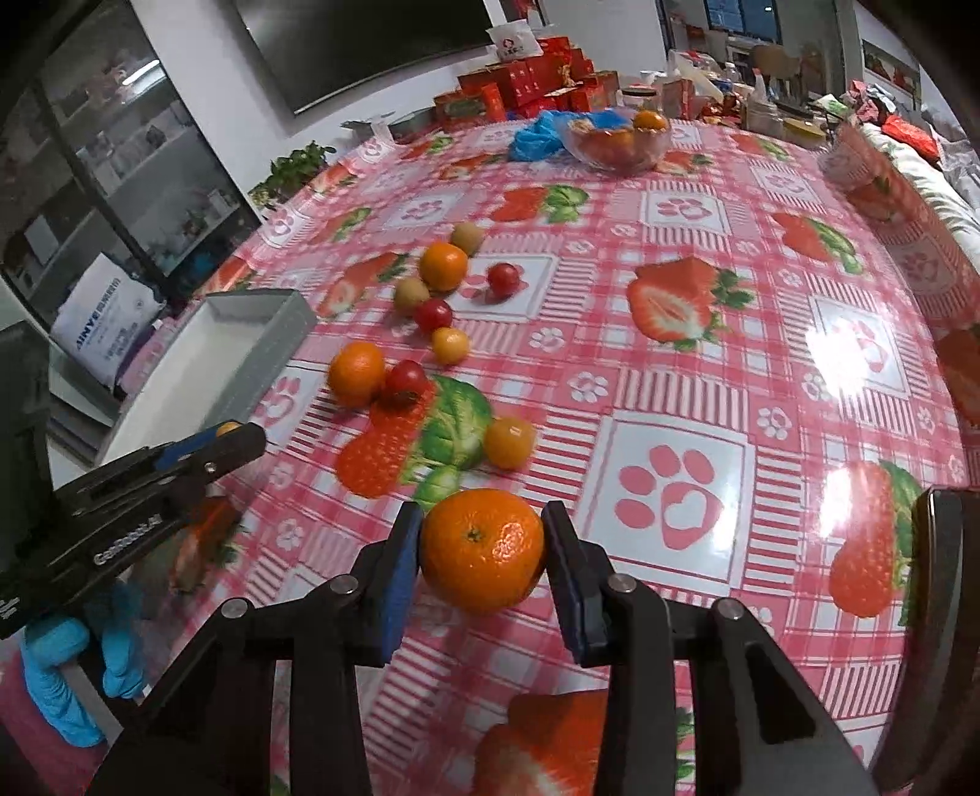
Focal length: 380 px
Distance to the camera of the orange at (481, 545), compared with the yellow tomato at (451, 343): closer.
The answer for where the yellow tomato at (451, 343) is vertically in the image relative to the orange at (481, 545) is up.
